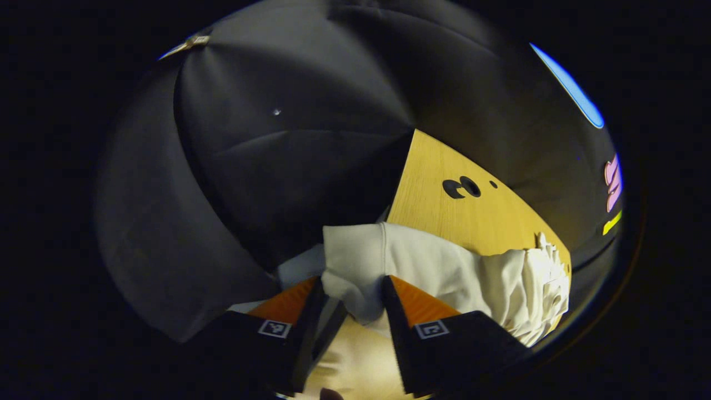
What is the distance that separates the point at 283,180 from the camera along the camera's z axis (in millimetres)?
400

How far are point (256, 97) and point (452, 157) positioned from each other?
0.43 m

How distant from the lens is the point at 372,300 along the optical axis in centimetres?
12.2

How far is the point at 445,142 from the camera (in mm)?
386

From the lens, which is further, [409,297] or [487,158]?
[487,158]

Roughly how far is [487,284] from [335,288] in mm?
178

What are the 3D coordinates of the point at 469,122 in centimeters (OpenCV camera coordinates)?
(24.6, -19.8, 28.9)

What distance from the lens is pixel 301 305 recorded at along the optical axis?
0.09 metres

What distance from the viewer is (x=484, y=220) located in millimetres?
251

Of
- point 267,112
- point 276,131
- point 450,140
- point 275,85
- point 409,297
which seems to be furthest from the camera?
point 450,140

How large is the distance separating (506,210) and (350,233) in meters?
0.38

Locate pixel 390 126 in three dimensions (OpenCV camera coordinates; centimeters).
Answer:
(8.1, -20.2, 37.0)

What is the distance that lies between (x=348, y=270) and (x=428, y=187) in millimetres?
193

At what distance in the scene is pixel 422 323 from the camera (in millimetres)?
65

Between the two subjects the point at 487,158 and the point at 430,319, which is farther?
the point at 487,158

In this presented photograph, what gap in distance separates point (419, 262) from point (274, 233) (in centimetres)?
47.3

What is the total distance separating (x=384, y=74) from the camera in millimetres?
249

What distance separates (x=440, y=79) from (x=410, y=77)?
60 millimetres

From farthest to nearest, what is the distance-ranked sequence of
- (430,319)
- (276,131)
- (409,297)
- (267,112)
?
(276,131)
(267,112)
(409,297)
(430,319)

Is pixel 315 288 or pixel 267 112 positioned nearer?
pixel 315 288

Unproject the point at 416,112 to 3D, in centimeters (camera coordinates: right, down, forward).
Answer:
(14.1, -23.5, 33.9)

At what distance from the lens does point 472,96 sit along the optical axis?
22.7cm

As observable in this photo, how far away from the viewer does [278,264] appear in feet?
2.23
